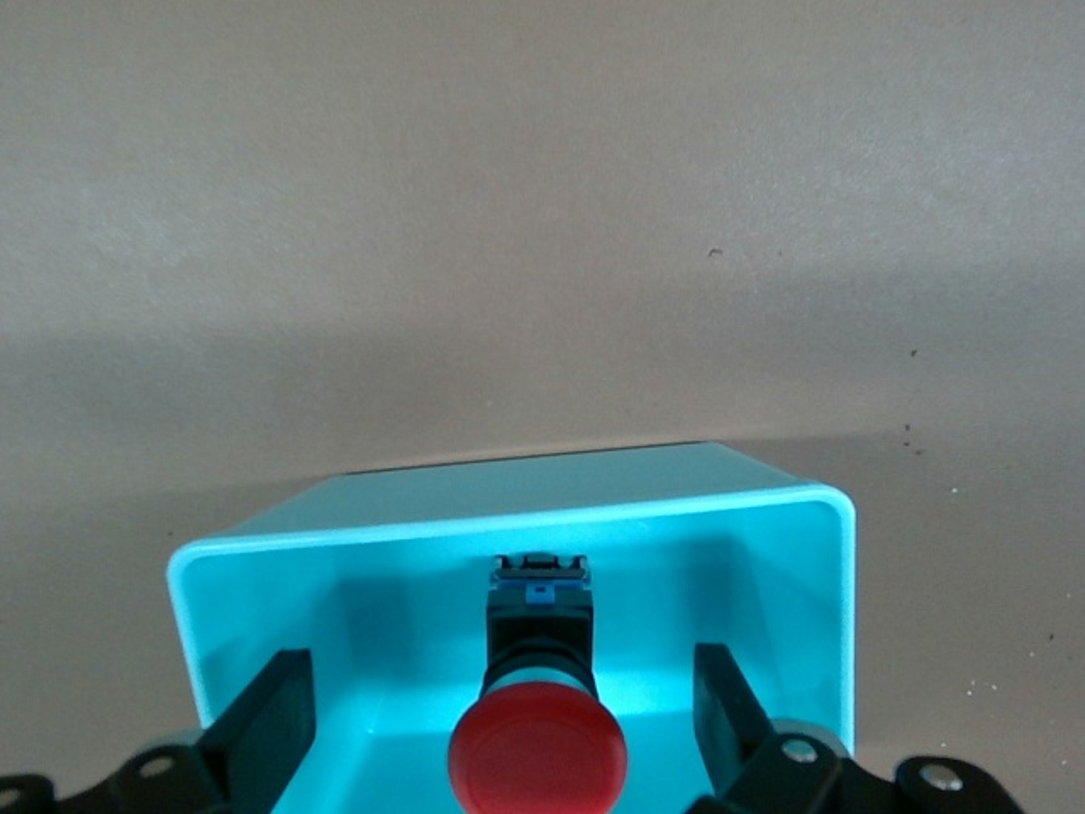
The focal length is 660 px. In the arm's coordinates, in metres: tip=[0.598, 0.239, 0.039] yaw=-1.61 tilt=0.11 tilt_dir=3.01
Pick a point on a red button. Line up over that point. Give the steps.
Red button: pixel (536, 747)
Going straight down, the gripper lands at: (506, 662)
Gap right in the picture ≈ 0.008 m
Gap up in the picture ≈ 0.000 m
Picture right, in the arm's axes = (cos(yaw), sin(yaw)) = (cos(-1.61), sin(-1.61)) = (-0.039, -0.999)
Picture up, in the arm's axes = (-sin(yaw), cos(yaw)) = (0.999, -0.039)
Move = gap right * picture right + gap up * picture up = 0.008 * (-0.039, -0.999) + 0.000 * (0.999, -0.039) = (0.000, -0.008) m
Target = tip + move = (0.598, 0.239) + (0.000, -0.008) = (0.598, 0.231) m
Distance to move = sqrt(0.000^2 + (-0.008)^2) = 0.008 m
Lined up before the move (within 0.02 m)? 0.008 < 0.02, so yes
